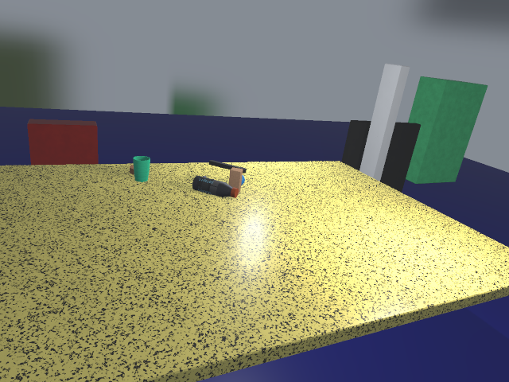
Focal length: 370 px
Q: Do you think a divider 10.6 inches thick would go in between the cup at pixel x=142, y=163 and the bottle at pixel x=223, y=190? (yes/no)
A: no
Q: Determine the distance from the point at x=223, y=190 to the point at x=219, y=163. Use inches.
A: 12.1 inches
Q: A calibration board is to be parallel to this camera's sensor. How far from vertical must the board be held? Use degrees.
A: 21°
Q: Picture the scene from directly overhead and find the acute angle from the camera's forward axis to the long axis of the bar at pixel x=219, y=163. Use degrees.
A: 70°
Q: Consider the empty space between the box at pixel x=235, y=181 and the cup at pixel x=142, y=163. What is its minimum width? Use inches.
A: 9.8 inches
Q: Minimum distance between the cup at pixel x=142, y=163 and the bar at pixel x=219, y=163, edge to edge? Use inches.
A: 11.0 inches
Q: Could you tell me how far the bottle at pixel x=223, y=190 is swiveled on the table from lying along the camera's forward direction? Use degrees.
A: 72°
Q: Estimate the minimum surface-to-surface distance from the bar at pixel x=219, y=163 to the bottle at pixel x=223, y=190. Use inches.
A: 8.9 inches
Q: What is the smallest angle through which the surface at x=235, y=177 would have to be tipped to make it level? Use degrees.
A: 90°
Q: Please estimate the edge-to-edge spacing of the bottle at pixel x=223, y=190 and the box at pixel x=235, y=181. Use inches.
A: 0.6 inches
